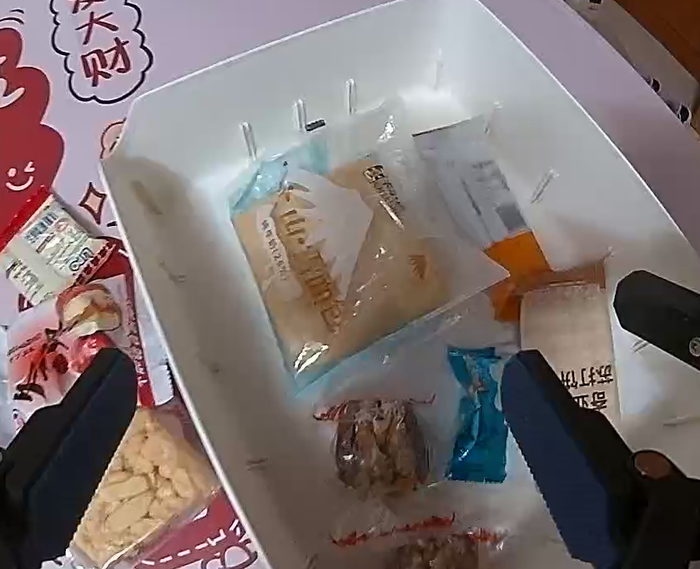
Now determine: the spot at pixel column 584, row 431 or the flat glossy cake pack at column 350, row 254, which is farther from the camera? the flat glossy cake pack at column 350, row 254
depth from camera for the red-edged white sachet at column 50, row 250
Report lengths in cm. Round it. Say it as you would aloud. twenty-nine centimetres
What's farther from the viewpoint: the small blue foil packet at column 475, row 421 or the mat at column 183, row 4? the mat
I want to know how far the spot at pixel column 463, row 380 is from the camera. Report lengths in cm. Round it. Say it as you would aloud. twenty-eight centimetres
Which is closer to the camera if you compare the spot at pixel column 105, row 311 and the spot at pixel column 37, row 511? the spot at pixel column 37, row 511
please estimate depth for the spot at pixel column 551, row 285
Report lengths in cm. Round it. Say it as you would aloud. twenty-nine centimetres
